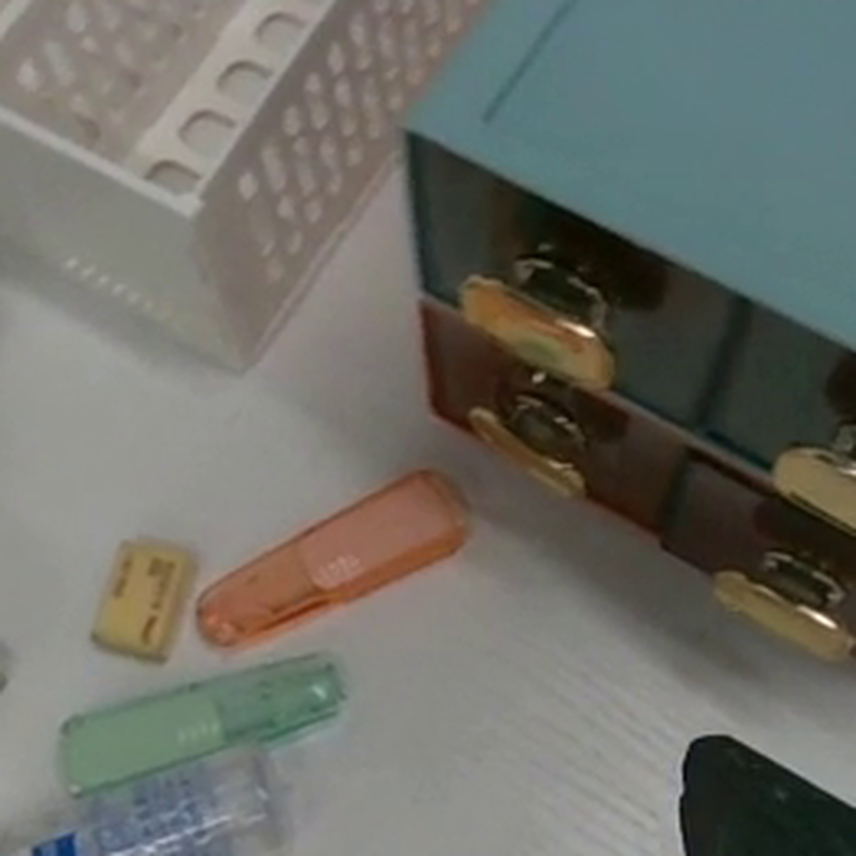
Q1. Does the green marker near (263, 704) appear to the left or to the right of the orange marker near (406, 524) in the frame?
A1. Left.

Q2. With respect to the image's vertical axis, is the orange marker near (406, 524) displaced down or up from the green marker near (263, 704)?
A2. Up.

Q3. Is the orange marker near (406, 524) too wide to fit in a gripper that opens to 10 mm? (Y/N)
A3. Y.

